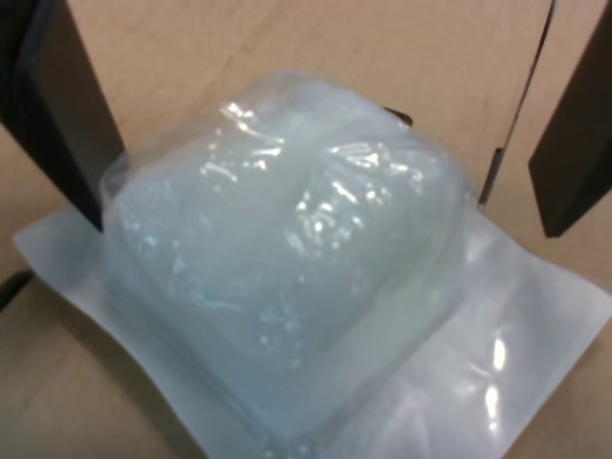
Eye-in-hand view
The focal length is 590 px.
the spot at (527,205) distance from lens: 13.6 cm
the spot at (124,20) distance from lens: 16.6 cm
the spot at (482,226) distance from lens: 12.3 cm
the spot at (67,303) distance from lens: 11.0 cm
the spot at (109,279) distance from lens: 10.8 cm
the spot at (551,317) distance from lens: 11.3 cm
